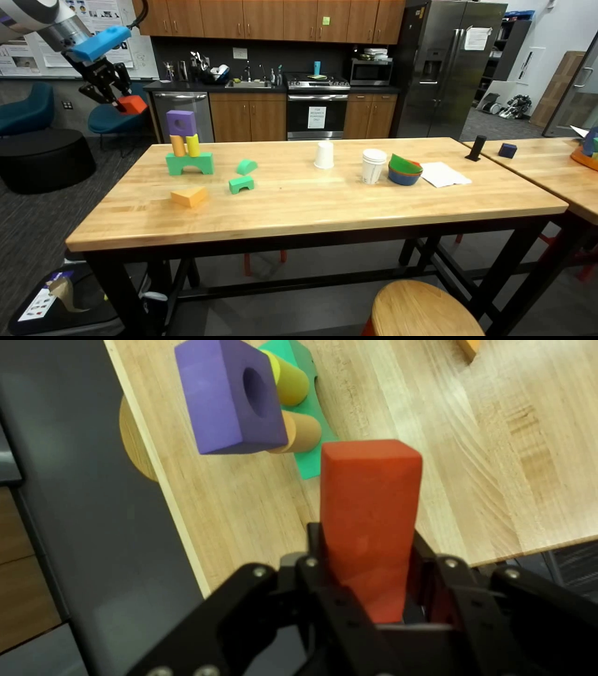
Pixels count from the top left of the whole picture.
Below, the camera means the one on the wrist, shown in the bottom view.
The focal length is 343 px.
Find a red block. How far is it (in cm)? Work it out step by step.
Pixel: (369, 518)
Endpoints: (323, 530), (414, 532)
Size in pixels = √((414 − 323)² + (532 − 530)²) = 91 px
True size ≈ 3.8 cm
Distance from the camera = focal length × true size / size in pixels = 343 × 3.8 / 91 = 14.3 cm
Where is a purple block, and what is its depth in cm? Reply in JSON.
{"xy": [211, 396], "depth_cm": 22.4}
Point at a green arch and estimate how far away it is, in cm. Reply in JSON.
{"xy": [312, 464], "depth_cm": 36.6}
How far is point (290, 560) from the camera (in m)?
0.138
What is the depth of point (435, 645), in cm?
8.9
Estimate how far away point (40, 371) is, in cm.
205.7
